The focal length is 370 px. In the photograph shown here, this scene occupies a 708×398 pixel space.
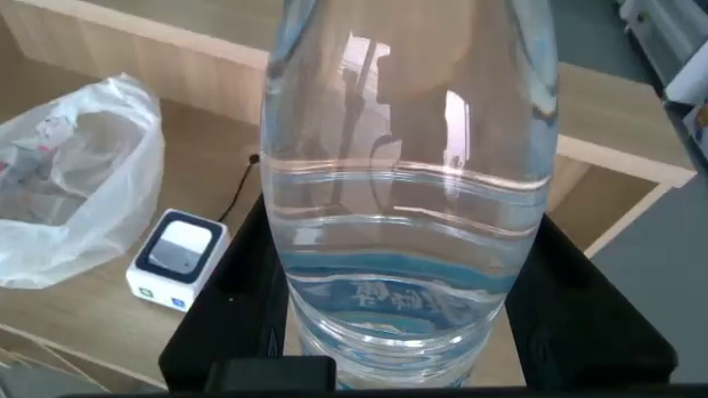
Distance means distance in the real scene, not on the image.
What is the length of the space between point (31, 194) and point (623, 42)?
3.800 meters

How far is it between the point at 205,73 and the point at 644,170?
68.9 cm

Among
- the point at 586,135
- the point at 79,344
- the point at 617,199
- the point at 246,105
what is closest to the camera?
the point at 586,135

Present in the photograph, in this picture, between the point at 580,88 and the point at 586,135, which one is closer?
the point at 586,135

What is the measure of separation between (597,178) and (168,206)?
0.697 meters

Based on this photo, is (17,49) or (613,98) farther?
(17,49)

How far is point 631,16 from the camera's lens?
3.071m

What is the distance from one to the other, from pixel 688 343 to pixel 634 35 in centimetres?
267.4

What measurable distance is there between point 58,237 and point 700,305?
2.096 metres

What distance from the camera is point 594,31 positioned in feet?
9.955

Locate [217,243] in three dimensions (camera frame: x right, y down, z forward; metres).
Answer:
(-0.186, 0.060, 0.507)

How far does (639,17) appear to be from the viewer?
2.967 metres

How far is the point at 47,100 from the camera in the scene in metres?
0.723

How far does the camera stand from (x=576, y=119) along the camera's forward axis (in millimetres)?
423

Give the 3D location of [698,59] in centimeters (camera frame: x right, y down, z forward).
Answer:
(217.9, -88.1, 234.8)

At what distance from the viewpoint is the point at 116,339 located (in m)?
0.476

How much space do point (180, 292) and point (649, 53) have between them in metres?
3.546

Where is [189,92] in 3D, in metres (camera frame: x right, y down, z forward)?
(-0.326, -0.211, 0.737)

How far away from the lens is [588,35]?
2.988 meters

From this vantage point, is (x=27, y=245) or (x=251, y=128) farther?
(x=251, y=128)

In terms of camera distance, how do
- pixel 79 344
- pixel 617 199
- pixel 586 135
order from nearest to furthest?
pixel 586 135, pixel 79 344, pixel 617 199

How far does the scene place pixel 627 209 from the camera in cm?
50.6

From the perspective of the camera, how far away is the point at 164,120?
2.373ft
